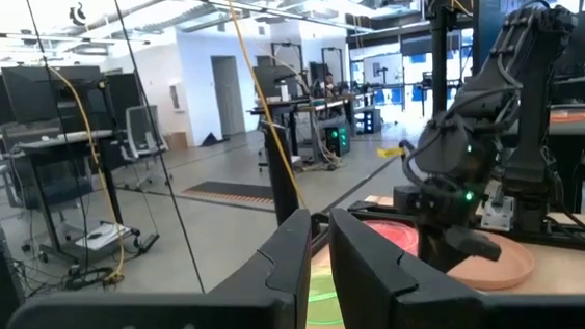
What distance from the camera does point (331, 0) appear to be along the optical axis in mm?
5834

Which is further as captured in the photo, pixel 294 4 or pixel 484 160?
pixel 294 4

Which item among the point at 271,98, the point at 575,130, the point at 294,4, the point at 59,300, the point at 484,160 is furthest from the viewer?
the point at 294,4

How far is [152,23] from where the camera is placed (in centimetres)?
596.4

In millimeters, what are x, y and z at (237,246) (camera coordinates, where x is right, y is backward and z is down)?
(-461, -2805, 686)

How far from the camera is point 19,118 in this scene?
8.260ft

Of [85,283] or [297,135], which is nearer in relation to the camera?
[85,283]

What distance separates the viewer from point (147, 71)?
6.25 m

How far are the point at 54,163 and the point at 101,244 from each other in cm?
77.1

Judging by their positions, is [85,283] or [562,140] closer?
[562,140]

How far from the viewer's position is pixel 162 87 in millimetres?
6345

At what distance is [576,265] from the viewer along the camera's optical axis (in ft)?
1.80

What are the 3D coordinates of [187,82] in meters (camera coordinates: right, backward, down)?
(-1.995, -6.399, -1.558)

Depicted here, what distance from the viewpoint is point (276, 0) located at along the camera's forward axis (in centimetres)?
552.4

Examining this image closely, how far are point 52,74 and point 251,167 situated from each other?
9.849 ft

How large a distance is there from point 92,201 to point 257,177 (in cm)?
204.3

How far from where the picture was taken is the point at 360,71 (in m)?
5.93

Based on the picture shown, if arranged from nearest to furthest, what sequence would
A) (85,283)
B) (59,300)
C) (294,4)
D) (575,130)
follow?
(59,300) → (575,130) → (85,283) → (294,4)

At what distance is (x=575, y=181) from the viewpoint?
0.92 m

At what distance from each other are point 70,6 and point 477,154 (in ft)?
20.87

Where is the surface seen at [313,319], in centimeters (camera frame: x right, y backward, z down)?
(3.1, -49.1, 22.8)

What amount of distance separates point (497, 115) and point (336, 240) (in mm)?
416

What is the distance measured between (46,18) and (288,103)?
380.4cm
